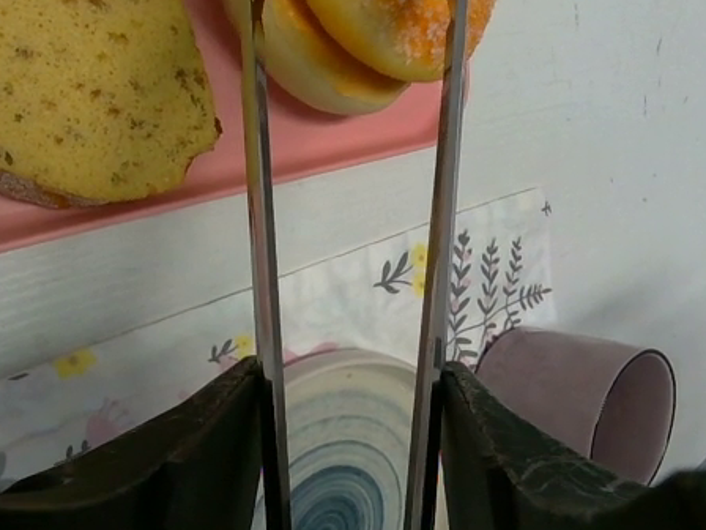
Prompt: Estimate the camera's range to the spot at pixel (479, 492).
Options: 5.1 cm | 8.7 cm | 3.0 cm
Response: 8.7 cm

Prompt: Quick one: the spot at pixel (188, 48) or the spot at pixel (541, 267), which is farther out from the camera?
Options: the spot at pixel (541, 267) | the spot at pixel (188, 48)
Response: the spot at pixel (541, 267)

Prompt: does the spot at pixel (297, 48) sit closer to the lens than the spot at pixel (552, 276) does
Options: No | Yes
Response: Yes

